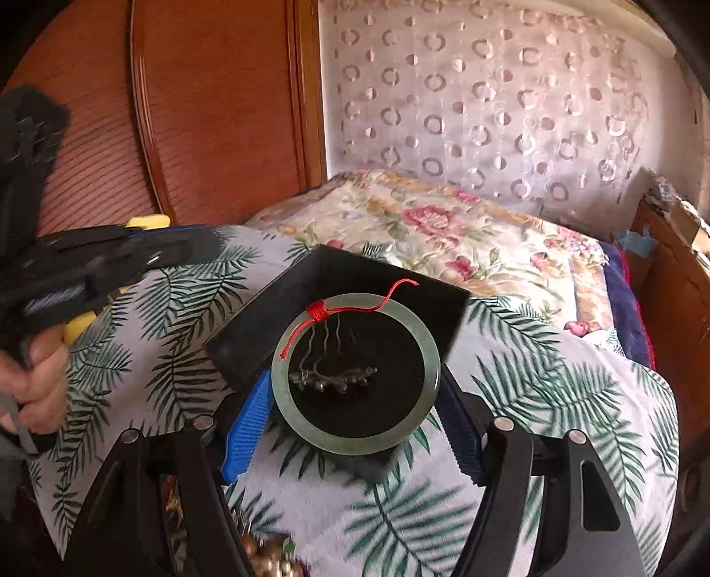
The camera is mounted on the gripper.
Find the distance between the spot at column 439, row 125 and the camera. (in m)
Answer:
Roughly 1.532 metres.
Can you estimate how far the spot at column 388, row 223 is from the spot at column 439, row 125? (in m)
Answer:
About 1.186 metres, straight-line.
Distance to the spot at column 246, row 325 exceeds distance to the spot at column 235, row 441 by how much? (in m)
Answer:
Around 0.104 metres deeper.
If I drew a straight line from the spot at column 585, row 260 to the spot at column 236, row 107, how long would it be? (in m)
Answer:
Approximately 1.450 metres.
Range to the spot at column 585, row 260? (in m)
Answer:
0.775 metres from the camera.
